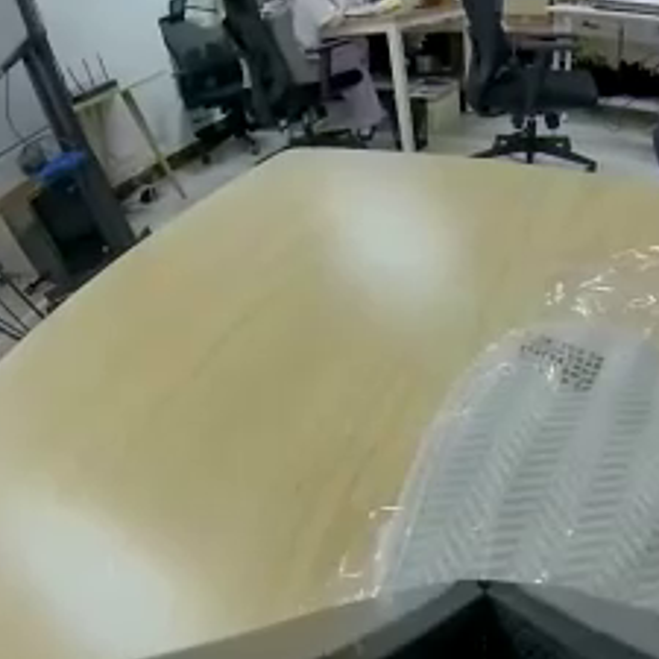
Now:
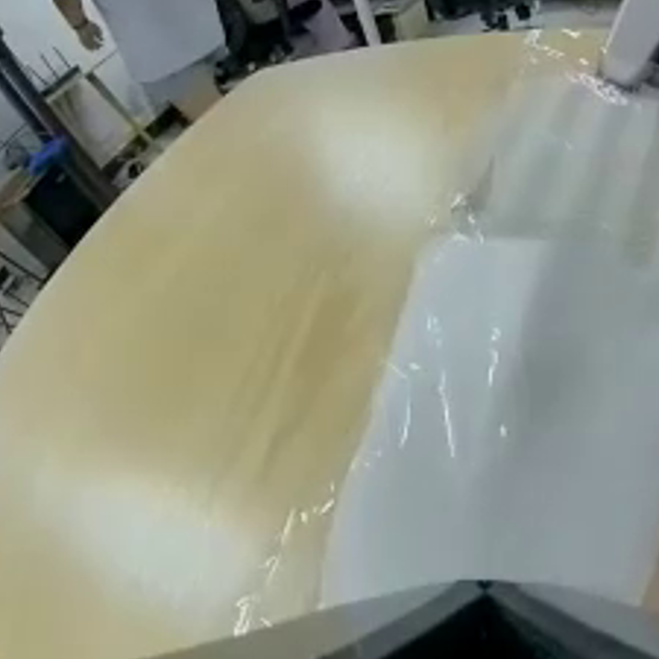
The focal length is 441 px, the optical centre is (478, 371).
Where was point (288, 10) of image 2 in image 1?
[330, 75]
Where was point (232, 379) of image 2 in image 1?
[212, 590]
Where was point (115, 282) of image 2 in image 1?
[86, 382]
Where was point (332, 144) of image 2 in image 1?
[363, 273]
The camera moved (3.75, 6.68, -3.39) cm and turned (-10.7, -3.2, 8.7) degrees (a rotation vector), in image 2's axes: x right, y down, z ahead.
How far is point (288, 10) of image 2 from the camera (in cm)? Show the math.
Match in image 1: (330, 75)
Lens distortion: too large to triangulate
Estimated depth ~ 181.0 cm
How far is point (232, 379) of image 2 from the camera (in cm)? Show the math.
Match in image 1: (212, 590)
Lens distortion: too large to triangulate
Estimated depth ~ 20.1 cm
